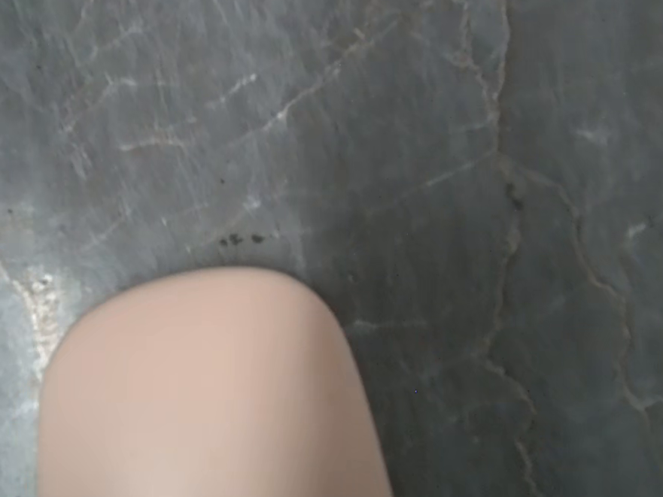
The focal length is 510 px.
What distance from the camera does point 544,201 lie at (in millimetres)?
116

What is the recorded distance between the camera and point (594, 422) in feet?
0.375

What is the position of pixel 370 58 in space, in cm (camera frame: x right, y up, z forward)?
(0.7, 3.8, 11.0)

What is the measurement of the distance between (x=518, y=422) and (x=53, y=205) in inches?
4.06

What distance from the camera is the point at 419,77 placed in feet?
0.368

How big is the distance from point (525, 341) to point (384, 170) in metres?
0.044

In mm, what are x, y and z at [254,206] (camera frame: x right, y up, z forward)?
(-17, 8, 103)

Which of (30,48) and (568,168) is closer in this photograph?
(30,48)

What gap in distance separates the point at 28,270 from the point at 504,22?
0.111 metres

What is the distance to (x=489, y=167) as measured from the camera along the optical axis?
0.374ft

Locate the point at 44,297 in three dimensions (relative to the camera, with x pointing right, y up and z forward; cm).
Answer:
(-5.7, -0.9, 9.3)

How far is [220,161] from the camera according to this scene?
102 millimetres

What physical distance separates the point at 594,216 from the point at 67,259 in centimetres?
11.0

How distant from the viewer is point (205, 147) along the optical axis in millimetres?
101

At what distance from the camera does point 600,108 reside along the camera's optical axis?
12.0cm

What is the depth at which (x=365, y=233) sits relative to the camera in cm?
10.7

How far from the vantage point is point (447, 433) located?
0.353 feet

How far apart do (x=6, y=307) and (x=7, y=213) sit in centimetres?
1.7

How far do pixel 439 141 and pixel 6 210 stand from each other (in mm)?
90

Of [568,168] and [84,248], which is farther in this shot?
[568,168]
